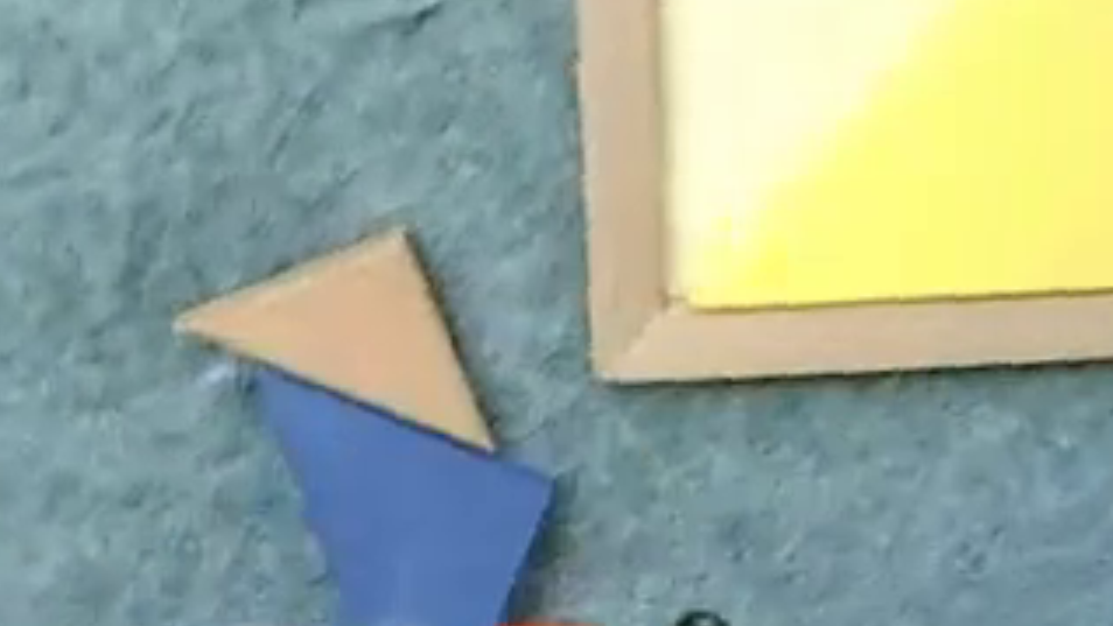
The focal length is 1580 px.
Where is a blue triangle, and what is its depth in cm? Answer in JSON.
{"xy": [421, 522], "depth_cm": 22.2}
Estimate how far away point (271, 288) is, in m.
0.21
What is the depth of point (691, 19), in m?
0.21
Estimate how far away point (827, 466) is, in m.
0.23
